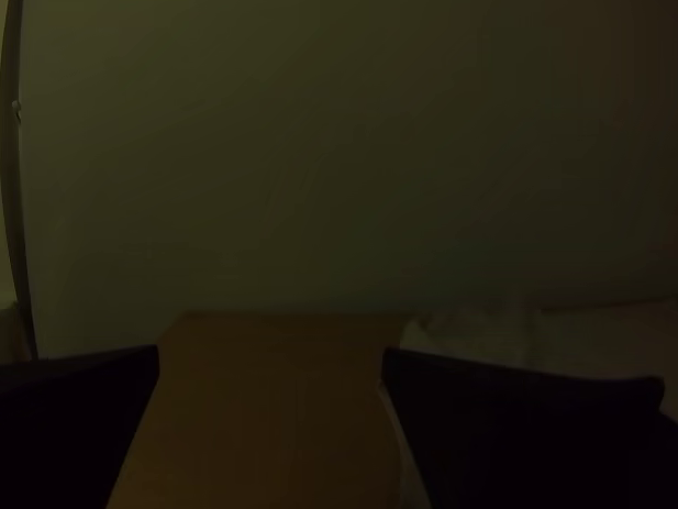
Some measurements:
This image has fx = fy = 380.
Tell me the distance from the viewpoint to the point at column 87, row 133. 50.2 centimeters
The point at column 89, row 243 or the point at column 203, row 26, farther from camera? the point at column 89, row 243
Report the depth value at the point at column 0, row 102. 47.2 centimeters
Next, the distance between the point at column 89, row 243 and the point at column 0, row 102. 36.8 centimeters
